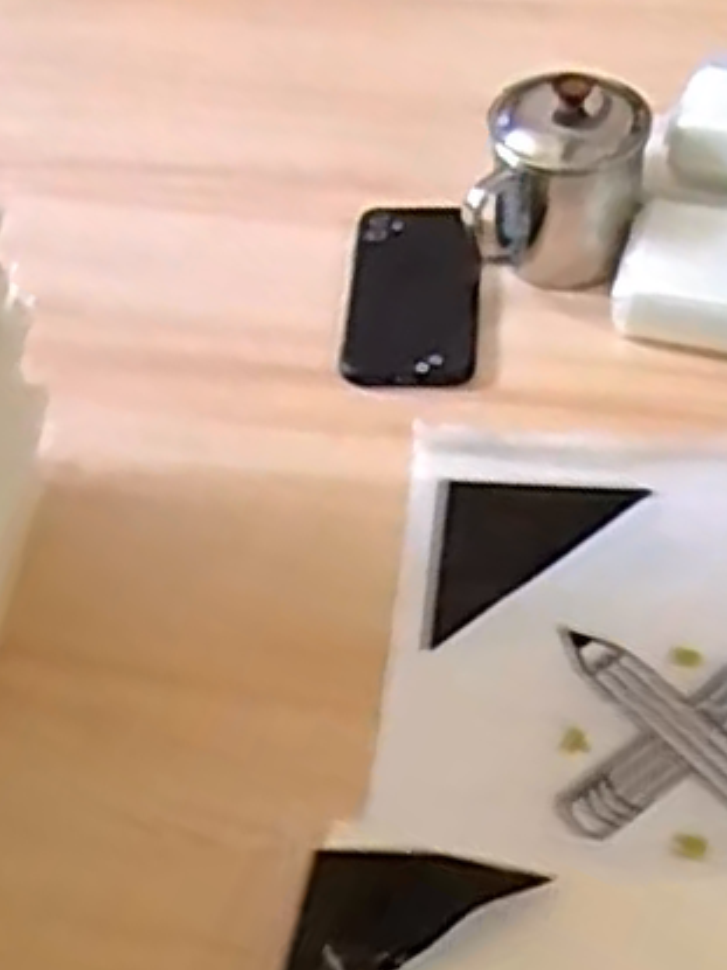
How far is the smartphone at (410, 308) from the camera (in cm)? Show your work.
Edge pixels: (410, 208), (410, 388)
Actual span across the view ≈ 10.6 cm
Apparent span = 388 − 208 = 180 px
Focal length ≈ 1430 px
Distance = focal length × actual span / apparent span = 1430 × 10.6 / 180 = 84.2 cm
